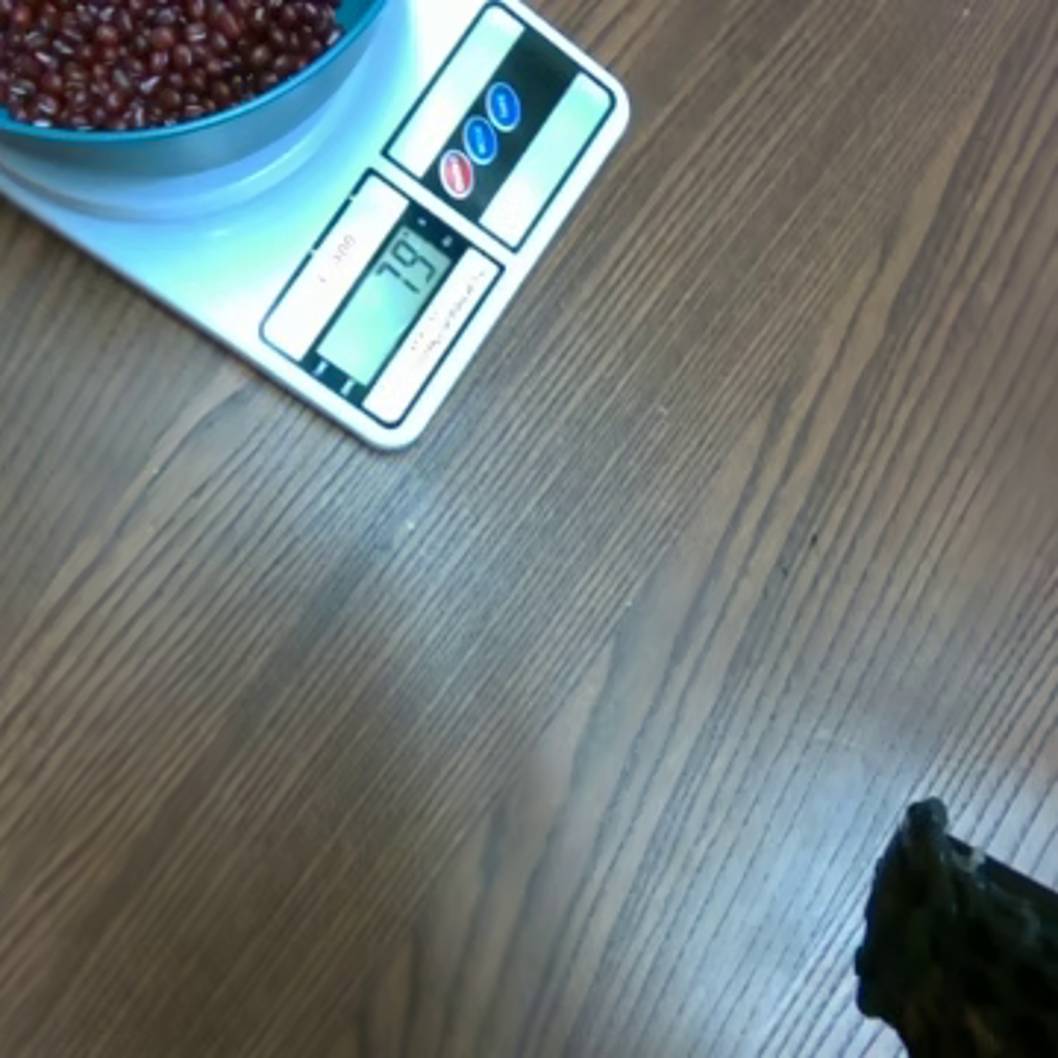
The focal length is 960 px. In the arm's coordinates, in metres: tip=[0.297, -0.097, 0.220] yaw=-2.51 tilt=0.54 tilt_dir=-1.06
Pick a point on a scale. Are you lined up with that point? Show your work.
Scale: pixel (342, 251)
Spot straight below the gripper: (381, 685)
Error right in the picture ≈ -0.015 m
Error up in the picture ≈ 0.142 m
Picture right, in the arm's axes = (cos(yaw), sin(yaw)) = (cos(-2.51), sin(-2.51)) = (-0.807, -0.590)
Picture up, in the arm's axes = (-sin(yaw), cos(yaw)) = (0.590, -0.807)
Move = error right × picture right + error up × picture up = -0.015 × (-0.807, -0.590) + 0.142 × (0.590, -0.807) = (0.096, -0.106) m
Goal = tip + move = (0.297, -0.097) + (0.096, -0.106) = (0.393, -0.203) m
Length of the move = √(0.096² + (-0.106)²) = 0.143 m
Lined up (within 0.02 m)? 0.143 ≥ 0.02, so no
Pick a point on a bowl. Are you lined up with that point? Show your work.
Bowl: pixel (139, 151)
Spot straight below the gripper: (381, 685)
Error right in the picture ≈ -0.065 m
Error up in the picture ≈ 0.140 m
Picture right, in the arm's axes = (cos(yaw), sin(yaw)) = (cos(-2.51), sin(-2.51)) = (-0.807, -0.590)
Picture up, in the arm's axes = (-sin(yaw), cos(yaw)) = (0.590, -0.807)
Move = error right × picture right + error up × picture up = -0.065 × (-0.807, -0.590) + 0.140 × (0.590, -0.807) = (0.135, -0.075) m
Goal = tip + move = (0.297, -0.097) + (0.135, -0.075) = (0.432, -0.172) m
Length of the move = √(0.135² + (-0.075)²) = 0.154 m
Lined up (within 0.02 m)? 0.154 ≥ 0.02, so no
